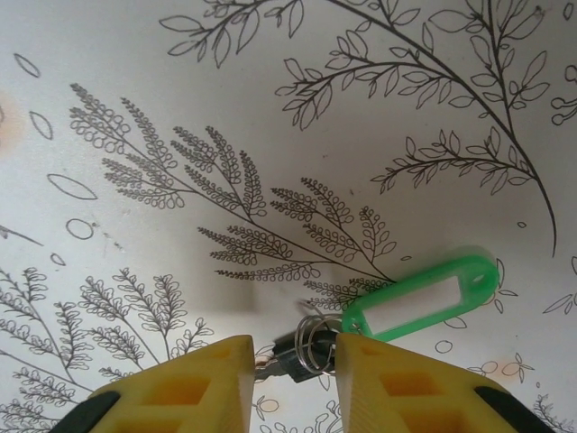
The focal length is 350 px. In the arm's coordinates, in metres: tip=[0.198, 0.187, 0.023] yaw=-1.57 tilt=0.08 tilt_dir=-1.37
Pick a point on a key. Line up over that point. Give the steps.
Key: pixel (281, 360)
Where the gripper would land: (290, 314)
Gap right in the image ≈ -0.003 m
Gap up in the image ≈ -0.017 m
Image right, in the arm's axes = (cos(yaw), sin(yaw)) = (cos(-1.57), sin(-1.57)) = (0.001, -1.000)
Image up, in the arm's axes = (-sin(yaw), cos(yaw)) = (1.000, 0.001)
Move = gap right × image right + gap up × image up = -0.003 × (0.001, -1.000) + (-0.017) × (1.000, 0.001) = (-0.017, 0.003) m
Goal = tip + move = (0.198, 0.187) + (-0.017, 0.003) = (0.181, 0.190) m
Length of the move = √((-0.017)² + 0.003²) = 0.017 m
Lined up before moving (within 0.02 m)? 0.017 < 0.02, so yes
